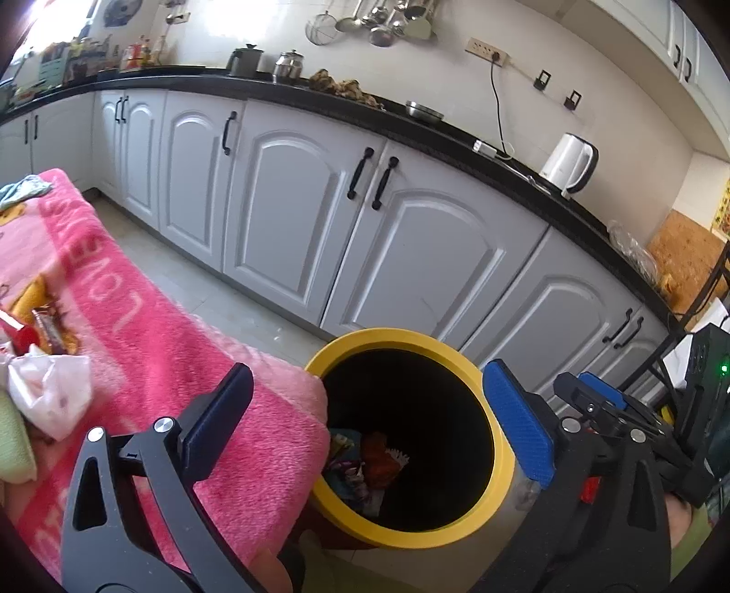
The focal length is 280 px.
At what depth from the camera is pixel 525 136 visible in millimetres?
834

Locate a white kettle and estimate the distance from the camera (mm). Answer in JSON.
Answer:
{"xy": [570, 163], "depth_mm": 677}

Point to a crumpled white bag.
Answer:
[49,392]

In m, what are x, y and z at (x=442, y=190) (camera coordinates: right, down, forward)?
(0.162, -0.208, 0.548)

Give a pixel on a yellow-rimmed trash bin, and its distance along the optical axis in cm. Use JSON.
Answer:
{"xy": [401, 337], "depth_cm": 36.7}

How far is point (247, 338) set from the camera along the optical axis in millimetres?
879

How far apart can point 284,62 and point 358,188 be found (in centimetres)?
65.8

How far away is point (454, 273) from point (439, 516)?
1.679 feet

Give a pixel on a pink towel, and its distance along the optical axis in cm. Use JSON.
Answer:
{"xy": [159, 364], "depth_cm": 16.5}

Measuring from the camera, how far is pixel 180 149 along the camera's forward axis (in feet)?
2.274

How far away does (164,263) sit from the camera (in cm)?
94.5

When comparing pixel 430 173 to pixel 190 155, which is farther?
pixel 190 155

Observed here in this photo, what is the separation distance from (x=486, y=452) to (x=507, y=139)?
1.048m

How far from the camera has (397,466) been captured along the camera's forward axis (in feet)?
1.318

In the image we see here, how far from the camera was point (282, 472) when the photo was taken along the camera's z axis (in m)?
0.151

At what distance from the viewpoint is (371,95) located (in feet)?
3.065

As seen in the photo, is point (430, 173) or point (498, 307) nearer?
point (430, 173)

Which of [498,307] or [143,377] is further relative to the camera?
[498,307]

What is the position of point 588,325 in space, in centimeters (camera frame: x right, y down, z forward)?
(59.4, 9.3, 57.1)

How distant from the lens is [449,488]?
1.018 ft
